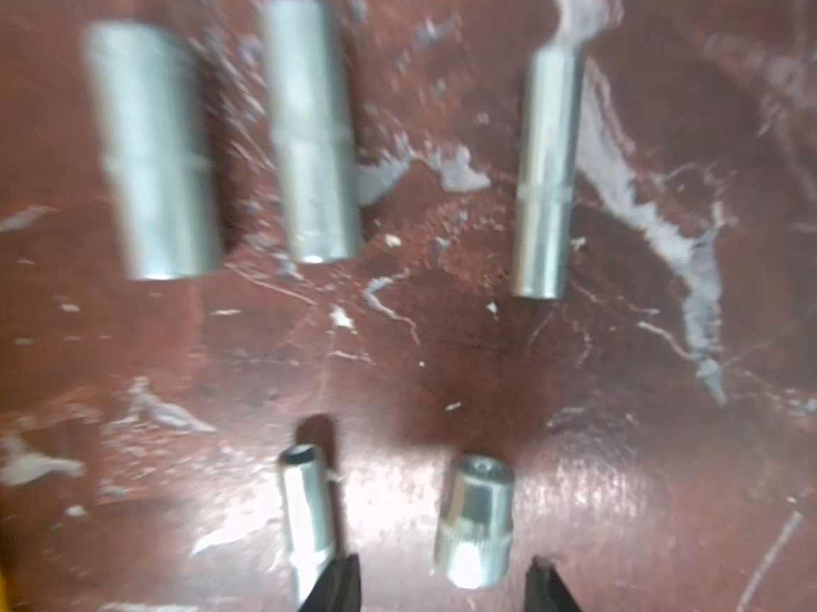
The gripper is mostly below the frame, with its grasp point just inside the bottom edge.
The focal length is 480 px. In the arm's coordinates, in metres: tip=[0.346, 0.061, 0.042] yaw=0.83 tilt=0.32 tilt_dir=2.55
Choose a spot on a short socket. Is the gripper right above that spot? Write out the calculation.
Short socket: at (472, 546)
Where the gripper would land: (444, 509)
Gap right in the image ≈ 0.007 m
Gap up in the image ≈ -0.007 m
Image right, in the arm's axes = (cos(yaw), sin(yaw)) = (cos(0.83), sin(0.83)) = (0.675, 0.738)
Image up, in the arm's axes = (-sin(yaw), cos(yaw)) = (-0.738, 0.675)
Move = gap right × image right + gap up × image up = 0.007 × (0.675, 0.738) + (-0.007) × (-0.738, 0.675) = (0.010, 0.000) m
Goal = tip + move = (0.346, 0.061) + (0.010, 0.000) = (0.356, 0.061) m
Length of the move = √(0.010² + 0.000²) = 0.010 m
Lined up (within 0.02 m)? 0.010 < 0.02, so yes
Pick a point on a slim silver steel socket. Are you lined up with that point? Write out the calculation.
Slim silver steel socket: at (139, 65)
Where the gripper would land: (444, 509)
Gap right in the image ≈ -0.060 m
Gap up in the image ≈ 0.094 m
Image right, in the arm's axes = (cos(yaw), sin(yaw)) = (cos(0.83), sin(0.83)) = (0.675, 0.738)
Image up, in the arm's axes = (-sin(yaw), cos(yaw)) = (-0.738, 0.675)
Move = gap right × image right + gap up × image up = -0.060 × (0.675, 0.738) + 0.094 × (-0.738, 0.675) = (-0.110, 0.019) m
Goal = tip + move = (0.346, 0.061) + (-0.110, 0.019) = (0.236, 0.080) m
Length of the move = √((-0.110)² + 0.019²) = 0.112 m
Lined up (within 0.02 m)? 0.112 ≥ 0.02, so no
